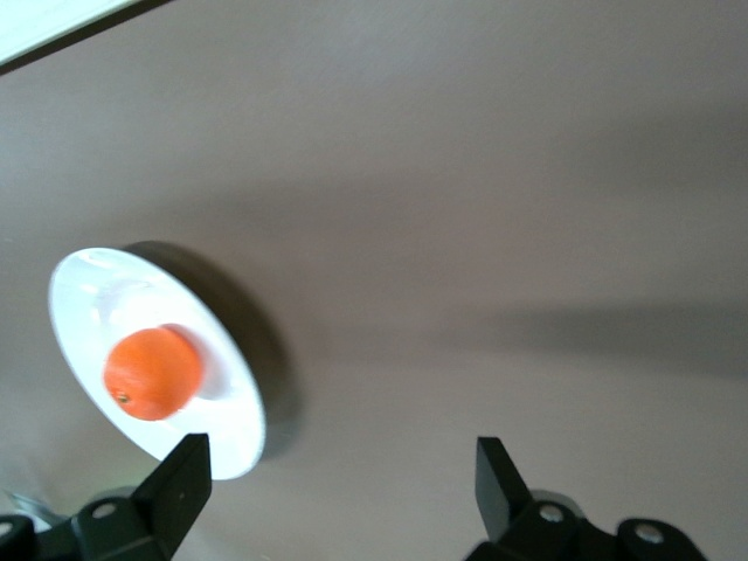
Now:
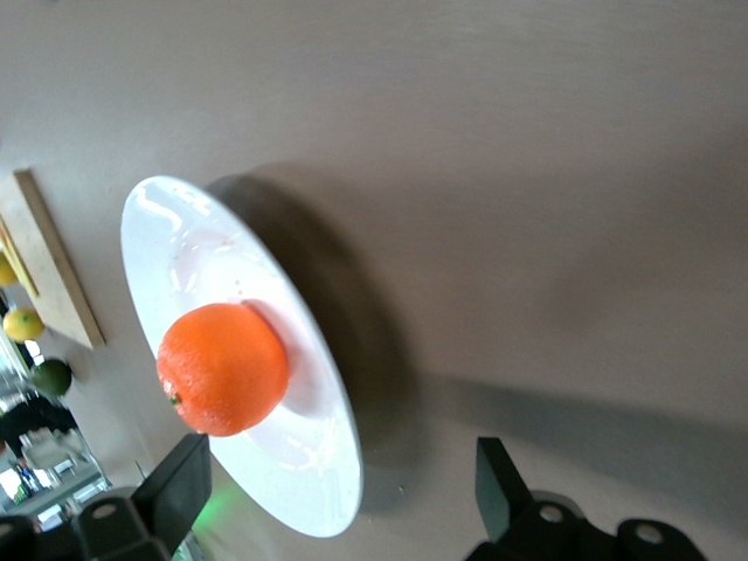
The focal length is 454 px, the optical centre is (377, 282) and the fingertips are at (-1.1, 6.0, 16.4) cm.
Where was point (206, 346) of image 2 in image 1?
[148, 359]
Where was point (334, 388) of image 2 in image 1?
[244, 373]
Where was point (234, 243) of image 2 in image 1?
[154, 287]
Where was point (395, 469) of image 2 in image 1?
[281, 422]
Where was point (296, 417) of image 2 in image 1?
[205, 401]
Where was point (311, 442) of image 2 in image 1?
[218, 416]
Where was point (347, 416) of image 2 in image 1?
[255, 394]
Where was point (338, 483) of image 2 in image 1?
[241, 442]
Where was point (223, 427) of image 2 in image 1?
[163, 412]
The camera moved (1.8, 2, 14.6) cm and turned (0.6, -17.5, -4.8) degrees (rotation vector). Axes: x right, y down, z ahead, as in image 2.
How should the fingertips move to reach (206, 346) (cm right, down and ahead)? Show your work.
Same point in image 1: (148, 359)
Lens distortion: small
Without the rotation = (148, 359) rotated by (-0.6, 17.5, 4.8) degrees = (297, 344)
Shift in x = 297 - 206 = 91 px
Pixels from centre = 297 - 377 = -80 px
Depth = (focal length · move right - pixels from centre · move ahead) / shift = (454 · 1.8 - (-80) · 14.6) / 91 = (817.2 - (-1168)) / 91 = 1985.2 / 91 = 21.8 cm
Right of the camera = (x - centre x) · depth / focal length = (206 - 377) · 21.8 / 454 = -8.2 cm
Down from the camera = (y - centre y) · depth / focal length = (346 - 282) · 21.8 / 454 = 3.1 cm
From the fingertips = (right, down, depth) - fingertips = (-8.2, 3.1, 21.8) - (-1.1, 6.0, 16.4) = (-7.1, -2.9, 5.4) cm
Between the fingers? no
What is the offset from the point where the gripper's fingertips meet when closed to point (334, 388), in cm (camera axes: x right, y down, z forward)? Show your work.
Same point in image 1: (244, 373)
Lens distortion: small
Without the rotation = (244, 373) rotated by (-0.6, 17.5, 4.8) degrees = (379, 369)
Shift in x = 379 - 334 = 45 px
Pixels from centre = 379 - 377 = 2 px
Depth = (focal length · move right - pixels from centre · move ahead) / shift = (454 · 1.8 - 2 · 14.6) / 45 = (817.2 - 29.2) / 45 = 788 / 45 = 17.5 cm
Right of the camera = (x - centre x) · depth / focal length = (334 - 377) · 17.5 / 454 = -1.7 cm
Down from the camera = (y - centre y) · depth / focal length = (388 - 282) · 17.5 / 454 = 4.1 cm
From the fingertips = (right, down, depth) - fingertips = (-1.7, 4.1, 17.5) - (-1.1, 6.0, 16.4) = (-0.6, -1.9, 1.1) cm
Between the fingers? maybe
